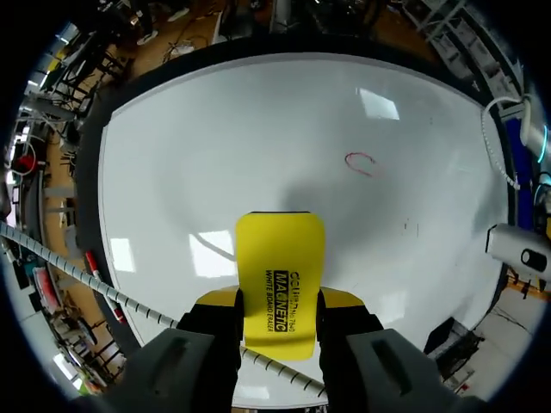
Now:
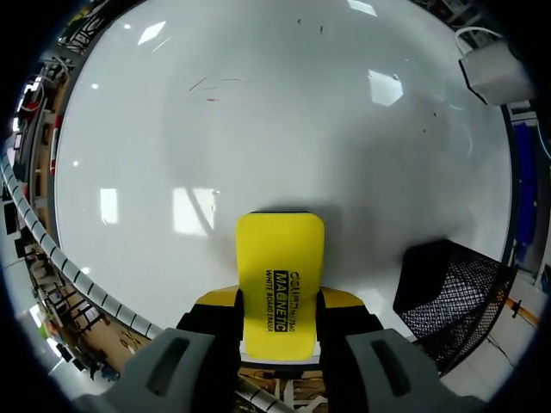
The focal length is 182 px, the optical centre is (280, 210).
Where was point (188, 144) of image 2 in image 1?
hidden
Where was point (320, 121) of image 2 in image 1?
[406, 307]
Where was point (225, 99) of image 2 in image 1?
hidden
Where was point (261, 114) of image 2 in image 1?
[382, 314]
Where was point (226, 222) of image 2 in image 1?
hidden
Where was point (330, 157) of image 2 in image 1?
[407, 319]
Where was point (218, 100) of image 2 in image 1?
hidden
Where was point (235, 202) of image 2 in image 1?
hidden
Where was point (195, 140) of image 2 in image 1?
hidden
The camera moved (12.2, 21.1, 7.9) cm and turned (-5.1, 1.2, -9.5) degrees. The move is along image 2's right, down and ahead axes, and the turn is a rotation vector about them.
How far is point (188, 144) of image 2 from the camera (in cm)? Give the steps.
In image 1: hidden, so can't triangulate
Depth ≈ 12.1 cm
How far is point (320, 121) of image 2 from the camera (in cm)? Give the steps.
In image 1: (406, 307)
Lens distortion: too large to triangulate
Depth ≈ 11.9 cm
